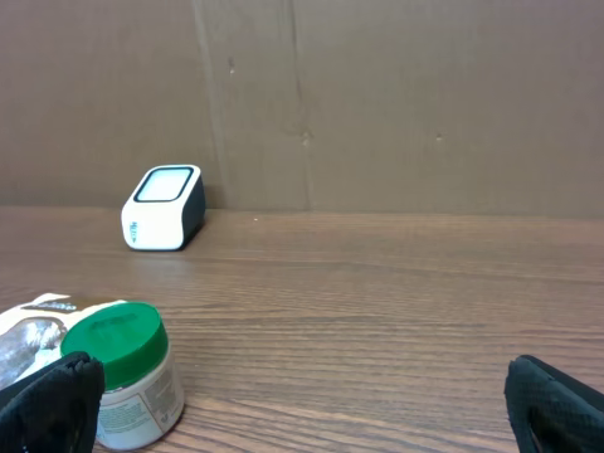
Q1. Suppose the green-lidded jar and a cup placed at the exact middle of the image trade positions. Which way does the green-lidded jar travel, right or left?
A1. Right.

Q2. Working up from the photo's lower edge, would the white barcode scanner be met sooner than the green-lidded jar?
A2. No.

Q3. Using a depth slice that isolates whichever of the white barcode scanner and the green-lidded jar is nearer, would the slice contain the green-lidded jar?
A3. Yes.

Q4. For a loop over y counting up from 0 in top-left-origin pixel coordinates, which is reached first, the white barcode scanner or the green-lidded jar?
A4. The white barcode scanner.

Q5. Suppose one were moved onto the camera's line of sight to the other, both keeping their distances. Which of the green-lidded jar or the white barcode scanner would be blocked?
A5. The white barcode scanner.

